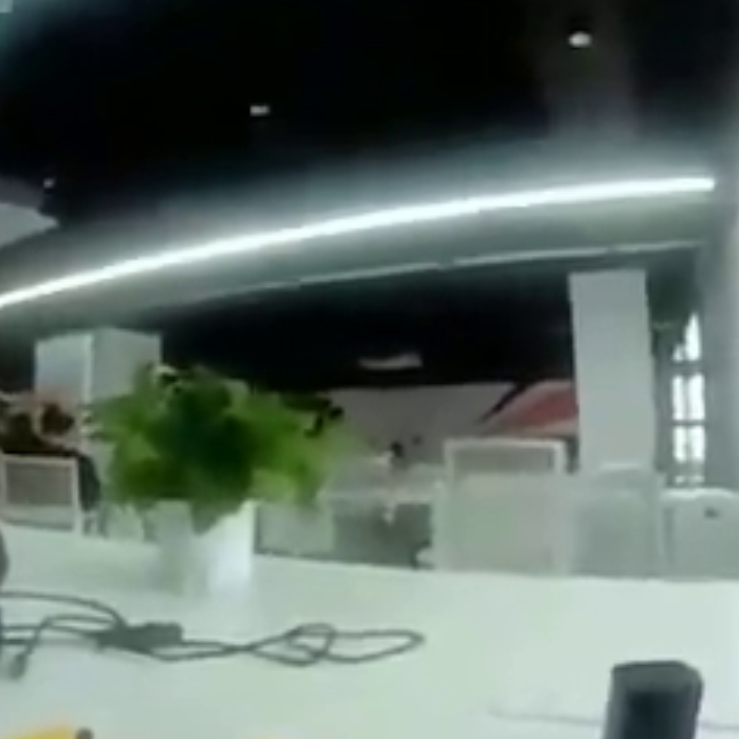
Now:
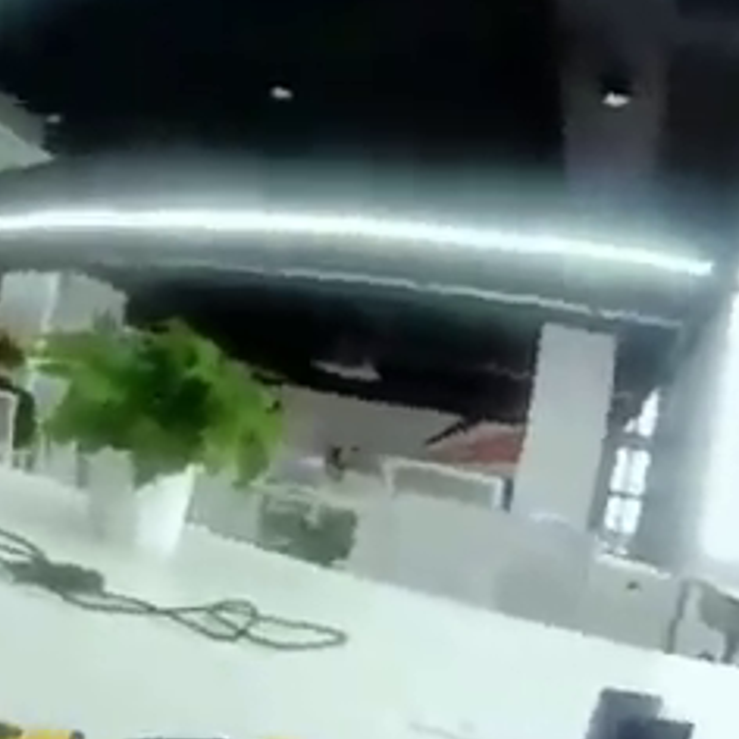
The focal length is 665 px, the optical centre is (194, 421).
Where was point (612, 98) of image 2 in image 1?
[576, 39]
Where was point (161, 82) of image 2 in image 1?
[142, 127]
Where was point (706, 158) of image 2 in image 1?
[681, 74]
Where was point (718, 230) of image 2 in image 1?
[712, 142]
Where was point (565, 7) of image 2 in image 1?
out of view
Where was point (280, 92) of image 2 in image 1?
[258, 109]
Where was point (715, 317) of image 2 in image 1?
[731, 228]
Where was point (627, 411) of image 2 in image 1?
[671, 340]
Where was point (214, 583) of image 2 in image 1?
[289, 610]
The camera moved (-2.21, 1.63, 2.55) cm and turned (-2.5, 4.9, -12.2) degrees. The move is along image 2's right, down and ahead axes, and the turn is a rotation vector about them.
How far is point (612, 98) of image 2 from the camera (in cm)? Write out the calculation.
In image 1: (576, 39)
Lens distortion: too large to triangulate
Estimated depth ≈ 214.7 cm
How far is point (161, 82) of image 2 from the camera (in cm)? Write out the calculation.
In image 1: (142, 127)
Lens distortion: too large to triangulate
Estimated depth ≈ 298.7 cm
